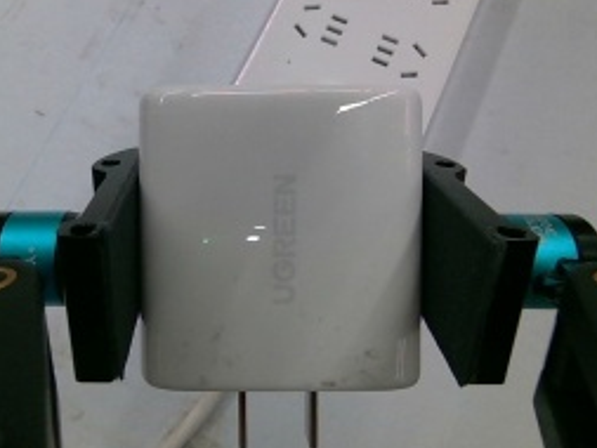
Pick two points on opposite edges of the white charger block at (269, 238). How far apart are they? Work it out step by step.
Physical span ≈ 4.9 cm
Endpoints: (145, 238), (418, 238)
Apparent span = 418 - 145 = 273 px
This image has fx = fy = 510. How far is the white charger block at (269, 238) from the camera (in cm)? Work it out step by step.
Distance from the camera = focal length · physical span / apparent span = 510 · 4.9 / 273 = 9.2 cm
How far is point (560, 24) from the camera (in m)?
0.267
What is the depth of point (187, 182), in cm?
9.0
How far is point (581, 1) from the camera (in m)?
0.270
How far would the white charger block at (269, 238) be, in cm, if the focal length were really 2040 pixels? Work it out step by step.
Distance from the camera = focal length · physical span / apparent span = 2040 · 4.9 / 273 = 36.6 cm
